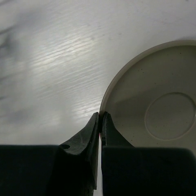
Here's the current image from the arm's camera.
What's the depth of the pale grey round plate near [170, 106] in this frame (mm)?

I'd estimate 153 millimetres.

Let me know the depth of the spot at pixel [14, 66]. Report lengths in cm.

19.7 centimetres, roughly.

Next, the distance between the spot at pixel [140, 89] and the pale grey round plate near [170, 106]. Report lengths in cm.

They're about 3.7 centimetres apart.

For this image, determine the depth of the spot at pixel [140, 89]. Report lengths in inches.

It's about 5.7 inches away.

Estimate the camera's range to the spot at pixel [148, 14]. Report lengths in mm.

146 millimetres.

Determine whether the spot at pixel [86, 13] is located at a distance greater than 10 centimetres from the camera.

yep

